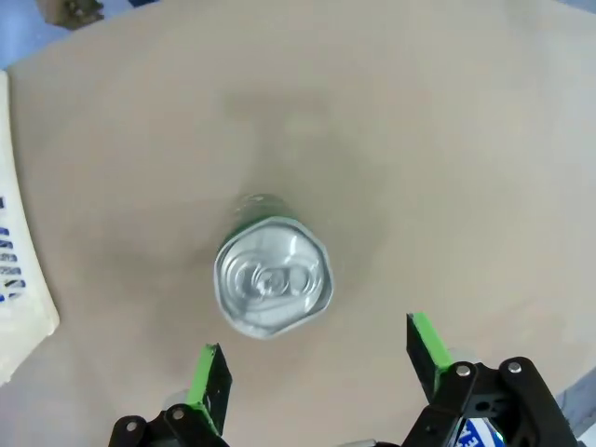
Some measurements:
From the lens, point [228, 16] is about 21.6 cm away.
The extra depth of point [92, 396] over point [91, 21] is 10.6 cm.
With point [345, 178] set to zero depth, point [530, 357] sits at 12.7 cm.
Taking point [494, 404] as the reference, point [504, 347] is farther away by 28.2 cm.
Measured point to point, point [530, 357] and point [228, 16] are 55.3 cm apart.
